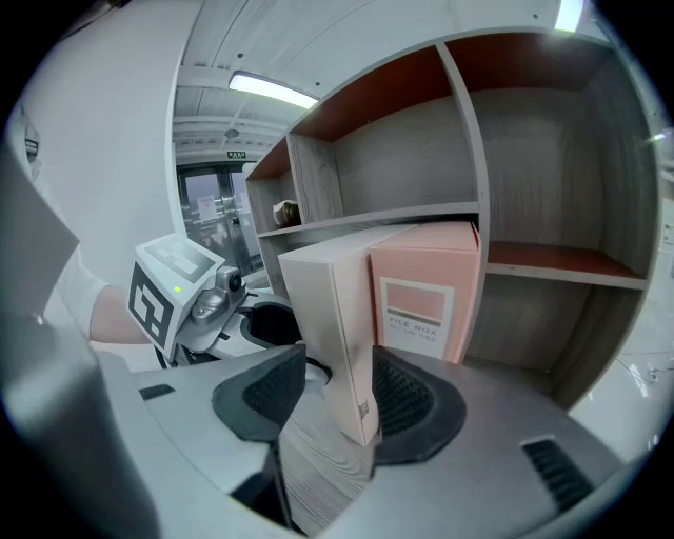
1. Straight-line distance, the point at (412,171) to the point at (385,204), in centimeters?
9.2 cm
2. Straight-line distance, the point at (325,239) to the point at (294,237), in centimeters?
17.5 cm
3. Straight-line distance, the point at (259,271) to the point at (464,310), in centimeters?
372.8 cm
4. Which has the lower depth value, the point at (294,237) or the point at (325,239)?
the point at (325,239)
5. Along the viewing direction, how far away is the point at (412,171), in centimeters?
27.3 cm
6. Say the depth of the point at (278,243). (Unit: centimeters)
61.5 cm
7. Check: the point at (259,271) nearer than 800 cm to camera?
yes
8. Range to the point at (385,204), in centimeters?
33.9 cm
